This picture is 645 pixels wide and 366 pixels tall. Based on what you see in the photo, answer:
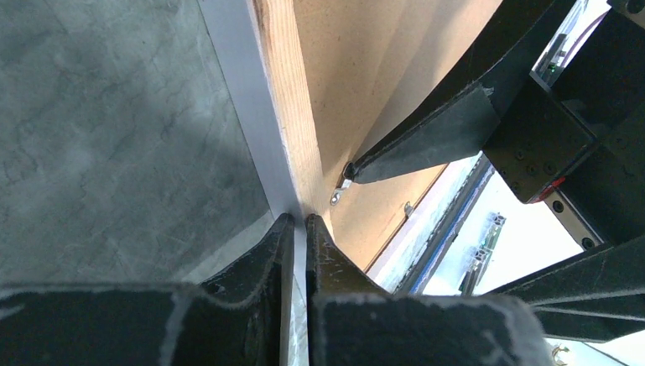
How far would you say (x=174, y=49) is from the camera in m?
0.095

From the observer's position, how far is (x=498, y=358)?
0.031 m

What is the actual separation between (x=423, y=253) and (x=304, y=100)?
356 millimetres

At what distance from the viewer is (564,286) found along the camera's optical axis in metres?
0.115

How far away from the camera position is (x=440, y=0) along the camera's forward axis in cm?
18.8

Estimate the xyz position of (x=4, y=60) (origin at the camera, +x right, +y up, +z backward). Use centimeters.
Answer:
(-6.2, 2.4, -6.8)

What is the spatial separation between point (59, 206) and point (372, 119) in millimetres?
134

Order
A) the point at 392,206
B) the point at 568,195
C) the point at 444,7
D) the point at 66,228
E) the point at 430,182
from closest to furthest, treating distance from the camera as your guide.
1. the point at 66,228
2. the point at 568,195
3. the point at 444,7
4. the point at 392,206
5. the point at 430,182

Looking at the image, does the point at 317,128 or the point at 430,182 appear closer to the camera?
the point at 317,128

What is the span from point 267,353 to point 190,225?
7.2cm

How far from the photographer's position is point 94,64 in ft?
0.265

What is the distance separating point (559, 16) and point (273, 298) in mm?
144

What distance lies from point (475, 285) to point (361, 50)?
1036mm

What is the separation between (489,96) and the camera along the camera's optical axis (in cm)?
15.7

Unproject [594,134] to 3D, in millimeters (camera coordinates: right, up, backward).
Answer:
(107, 19, -142)

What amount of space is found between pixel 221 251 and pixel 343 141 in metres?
0.072

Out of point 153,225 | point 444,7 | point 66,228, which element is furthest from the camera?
point 444,7

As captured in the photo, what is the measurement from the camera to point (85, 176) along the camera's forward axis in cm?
8.9

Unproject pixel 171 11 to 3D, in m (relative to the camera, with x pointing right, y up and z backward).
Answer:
(-0.038, 0.044, -0.090)

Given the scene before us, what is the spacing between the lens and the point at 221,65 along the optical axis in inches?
4.23

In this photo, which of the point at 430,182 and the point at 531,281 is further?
the point at 430,182

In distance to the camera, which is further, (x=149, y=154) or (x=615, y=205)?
(x=615, y=205)

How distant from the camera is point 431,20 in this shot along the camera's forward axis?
0.619ft
